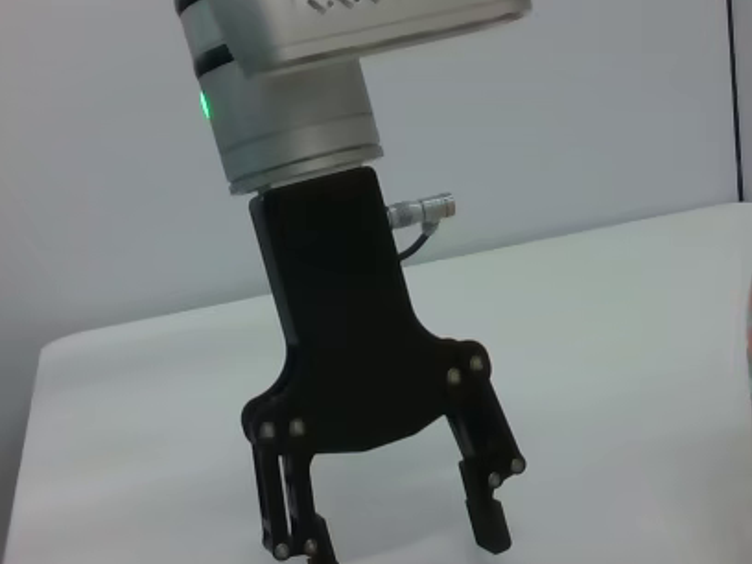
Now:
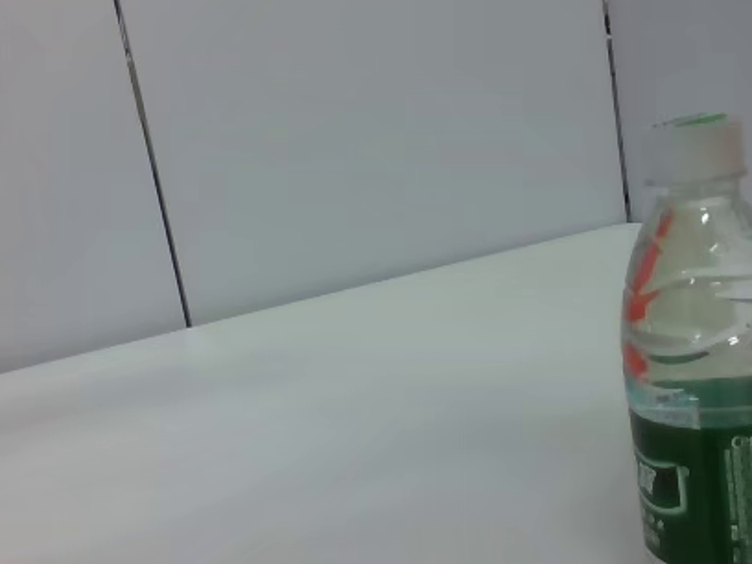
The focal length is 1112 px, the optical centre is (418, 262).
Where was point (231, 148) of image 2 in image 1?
hidden
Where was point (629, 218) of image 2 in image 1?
[741, 195]
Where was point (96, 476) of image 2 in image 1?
[196, 433]
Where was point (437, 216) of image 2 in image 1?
[542, 187]
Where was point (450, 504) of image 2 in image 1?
[551, 484]
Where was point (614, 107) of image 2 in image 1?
[733, 81]
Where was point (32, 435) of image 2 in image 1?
[134, 389]
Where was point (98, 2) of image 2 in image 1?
out of view
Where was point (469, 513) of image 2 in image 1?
[570, 495]
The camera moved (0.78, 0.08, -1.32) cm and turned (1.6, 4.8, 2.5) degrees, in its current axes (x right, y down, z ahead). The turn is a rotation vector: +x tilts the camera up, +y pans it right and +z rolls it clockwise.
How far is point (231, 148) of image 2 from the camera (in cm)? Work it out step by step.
Match in image 1: hidden, so can't triangulate
Estimated depth ~ 88.9 cm
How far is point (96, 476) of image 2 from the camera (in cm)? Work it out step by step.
Match in image 1: (196, 433)
Lens distortion: small
Corrected for the turn = (196, 433) rotated by (-1.6, -4.8, -2.5) degrees = (105, 481)
Parallax in x = 105 - 96 = 9 px, too small to triangulate
Estimated depth ~ 62.3 cm
